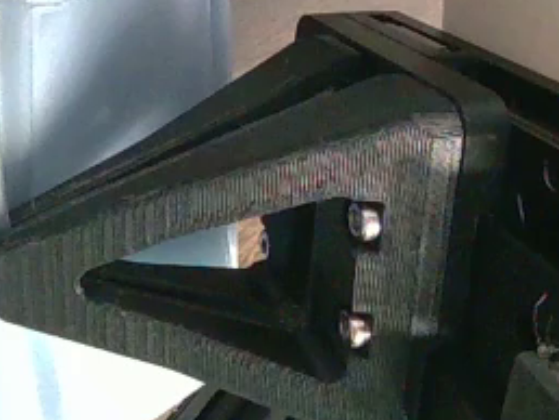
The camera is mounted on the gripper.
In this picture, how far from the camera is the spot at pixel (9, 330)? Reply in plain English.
From the lens, the spot at pixel (9, 330) is about 14.8 centimetres away.
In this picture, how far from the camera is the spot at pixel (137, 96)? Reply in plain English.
From the lens, the spot at pixel (137, 96) is about 17.1 centimetres away.
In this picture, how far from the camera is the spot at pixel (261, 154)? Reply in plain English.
From the lens, the spot at pixel (261, 154) is about 13.9 centimetres away.
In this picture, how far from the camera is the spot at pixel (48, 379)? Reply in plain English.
From the lens, the spot at pixel (48, 379) is about 16.4 centimetres away.
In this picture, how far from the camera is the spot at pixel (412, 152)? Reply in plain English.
From the lens, the spot at pixel (412, 152) is about 13.7 centimetres away.
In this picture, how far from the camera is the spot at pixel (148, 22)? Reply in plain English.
From the lens, the spot at pixel (148, 22) is about 16.9 centimetres away.
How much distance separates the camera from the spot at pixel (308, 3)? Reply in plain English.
The distance from the camera to the spot at pixel (308, 3) is 29.3 centimetres.
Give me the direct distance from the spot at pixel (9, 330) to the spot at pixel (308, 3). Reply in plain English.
The distance separating the spot at pixel (9, 330) and the spot at pixel (308, 3) is roughly 18.1 centimetres.
